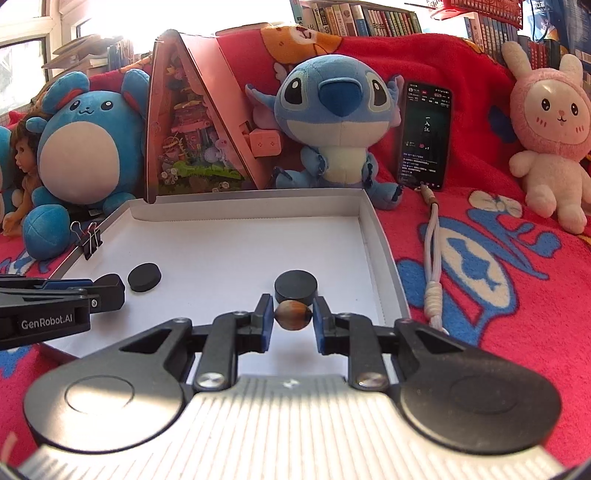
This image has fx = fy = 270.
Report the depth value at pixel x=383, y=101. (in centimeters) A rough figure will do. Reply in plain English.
Pixel x=383, y=101 sits about 29 cm away.
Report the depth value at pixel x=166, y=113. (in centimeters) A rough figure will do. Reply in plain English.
Pixel x=166, y=113 sits about 32 cm away.
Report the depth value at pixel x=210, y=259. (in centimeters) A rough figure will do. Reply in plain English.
Pixel x=210, y=259 sits about 26 cm away.
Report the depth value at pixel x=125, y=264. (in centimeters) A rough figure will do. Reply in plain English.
Pixel x=125, y=264 sits about 26 cm away.
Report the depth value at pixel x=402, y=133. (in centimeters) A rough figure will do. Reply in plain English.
Pixel x=402, y=133 sits about 37 cm away.
